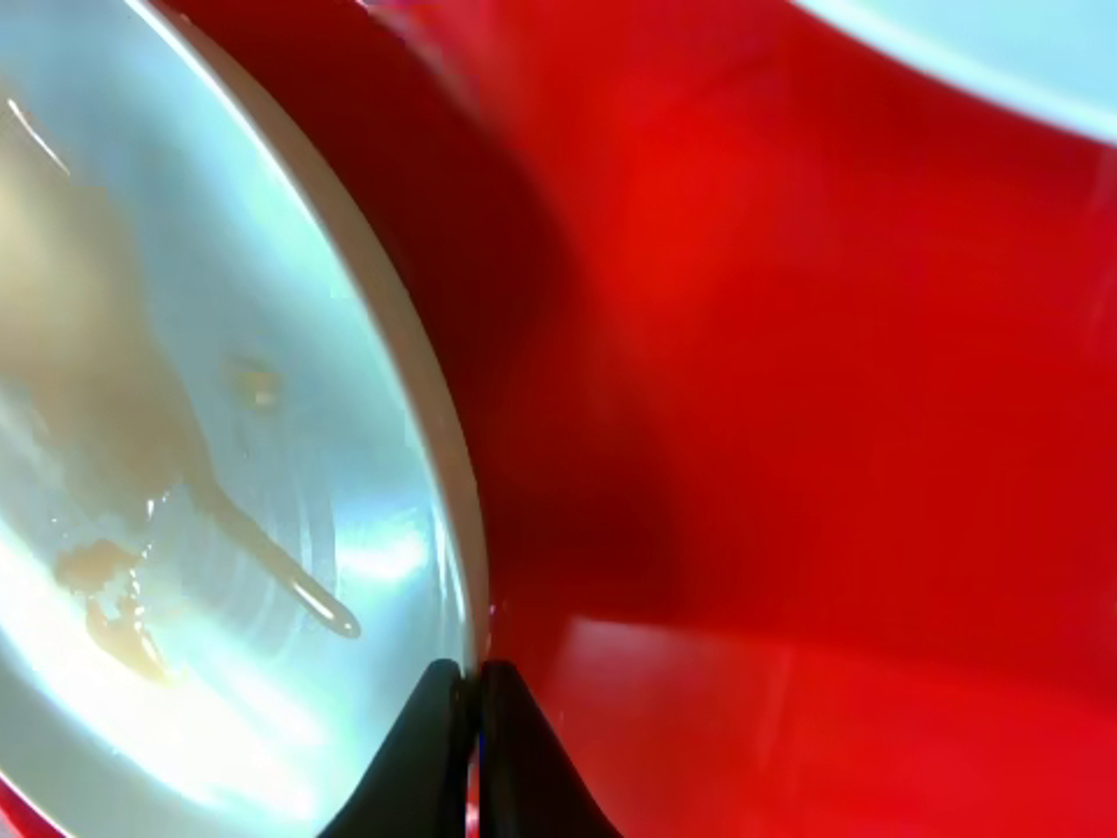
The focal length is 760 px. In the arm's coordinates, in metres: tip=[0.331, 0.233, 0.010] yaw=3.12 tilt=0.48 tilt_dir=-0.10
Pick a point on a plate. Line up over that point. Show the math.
Plate: at (84, 399)
Where the gripper would land: (530, 613)
Error right in the image ≈ -0.085 m
Error up in the image ≈ 0.019 m
Image right, in the arm's axes = (cos(yaw), sin(yaw)) = (cos(3.12), sin(3.12)) = (-1.000, 0.022)
Image up, in the arm's axes = (-sin(yaw), cos(yaw)) = (-0.022, -1.000)
Move = error right × image right + error up × image up = -0.085 × (-1.000, 0.022) + 0.019 × (-0.022, -1.000) = (0.085, -0.021) m
New position = tip + move = (0.331, 0.233) + (0.085, -0.021) = (0.416, 0.212) m
Distance to move = √(0.085² + (-0.021)²) = 0.088 m
Lined up already (within 0.02 m)? 0.088 ≥ 0.02, so no
